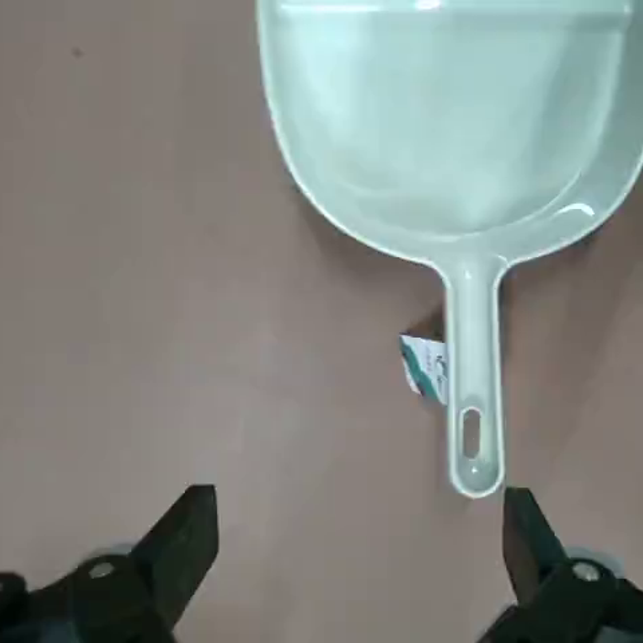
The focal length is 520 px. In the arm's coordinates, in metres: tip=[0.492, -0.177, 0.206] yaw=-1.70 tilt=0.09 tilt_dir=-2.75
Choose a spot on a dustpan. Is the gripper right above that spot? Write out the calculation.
Dustpan: pixel (466, 134)
Spot straight below the gripper: (370, 339)
Offset right in the picture ≈ 0.063 m
Offset up in the picture ≈ 0.135 m
Picture right, in the arm's axes = (cos(yaw), sin(yaw)) = (cos(-1.70), sin(-1.70)) = (-0.129, -0.992)
Picture up, in the arm's axes = (-sin(yaw), cos(yaw)) = (0.992, -0.129)
Move = offset right · picture right + offset up · picture up = 0.063 · (-0.129, -0.992) + 0.135 · (0.992, -0.129) = (0.126, -0.080) m
Goal = tip + move = (0.492, -0.177) + (0.126, -0.080) = (0.618, -0.257) m
Distance to move = √(0.126² + (-0.080)²) = 0.149 m
Lined up (within 0.02 m)? 0.149 ≥ 0.02, so no
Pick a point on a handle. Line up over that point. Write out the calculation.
Handle: pixel (473, 280)
Spot straight below the gripper: (370, 339)
Offset right in the picture ≈ 0.059 m
Offset up in the picture ≈ 0.048 m
Picture right, in the arm's axes = (cos(yaw), sin(yaw)) = (cos(-1.70), sin(-1.70)) = (-0.129, -0.992)
Picture up, in the arm's axes = (-sin(yaw), cos(yaw)) = (0.992, -0.129)
Move = offset right · picture right + offset up · picture up = 0.059 · (-0.129, -0.992) + 0.048 · (0.992, -0.129) = (0.040, -0.065) m
Goal = tip + move = (0.492, -0.177) + (0.040, -0.065) = (0.532, -0.242) m
Distance to move = √(0.040² + (-0.065)²) = 0.076 m
Already lined up (within 0.02 m)? 0.076 ≥ 0.02, so no
